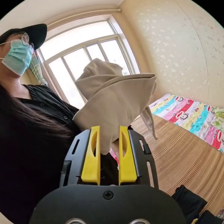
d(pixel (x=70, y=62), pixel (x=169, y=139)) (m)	2.22
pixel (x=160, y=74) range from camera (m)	1.67
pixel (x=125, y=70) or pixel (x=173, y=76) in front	pixel (x=173, y=76)
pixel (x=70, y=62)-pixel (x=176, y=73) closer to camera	pixel (x=176, y=73)
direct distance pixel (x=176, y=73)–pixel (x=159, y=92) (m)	0.72
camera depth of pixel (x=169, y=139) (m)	0.76
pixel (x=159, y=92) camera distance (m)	1.97
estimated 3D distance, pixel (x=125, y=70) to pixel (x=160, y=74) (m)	0.85
